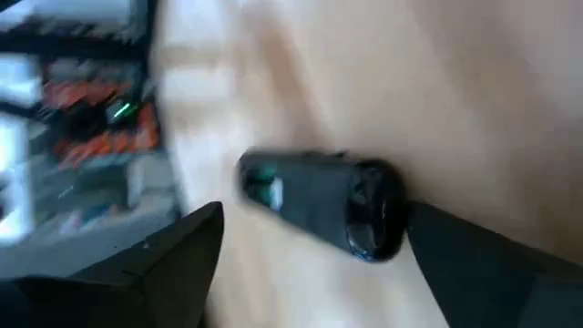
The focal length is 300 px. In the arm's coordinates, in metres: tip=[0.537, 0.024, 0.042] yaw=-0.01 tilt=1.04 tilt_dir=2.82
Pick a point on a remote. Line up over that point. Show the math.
Remote: pixel (324, 200)
Where the gripper would land: (348, 208)
Error right in the image ≈ -0.015 m
Error up in the image ≈ 0.000 m
Image right, in the arm's axes = (cos(yaw), sin(yaw)) = (cos(-0.01), sin(-0.01)) = (1.000, -0.010)
Image up, in the arm's axes = (-sin(yaw), cos(yaw)) = (0.010, 1.000)
Move = error right × image right + error up × image up = -0.015 × (1.000, -0.010) + 0.000 × (0.010, 1.000) = (-0.015, 0.000) m
Goal = tip + move = (0.537, 0.024) + (-0.015, 0.000) = (0.522, 0.024) m
Length of the move = √((-0.015)² + 0.000²) = 0.015 m
Lined up already (within 0.02 m)? 0.015 < 0.02, so yes
